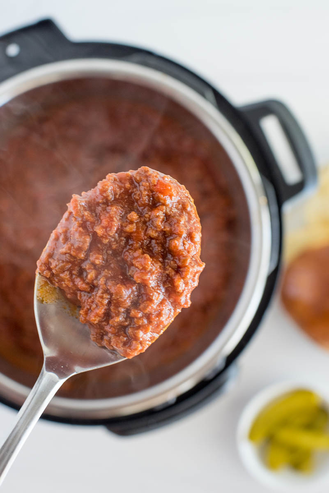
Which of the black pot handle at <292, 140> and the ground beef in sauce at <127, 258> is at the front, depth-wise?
ground beef in sauce

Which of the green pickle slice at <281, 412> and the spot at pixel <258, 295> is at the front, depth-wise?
spot at pixel <258, 295>

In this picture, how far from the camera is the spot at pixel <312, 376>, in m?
0.538

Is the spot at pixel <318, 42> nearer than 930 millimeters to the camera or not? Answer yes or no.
yes

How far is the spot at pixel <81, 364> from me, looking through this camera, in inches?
14.7

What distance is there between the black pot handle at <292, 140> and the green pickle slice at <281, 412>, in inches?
8.3

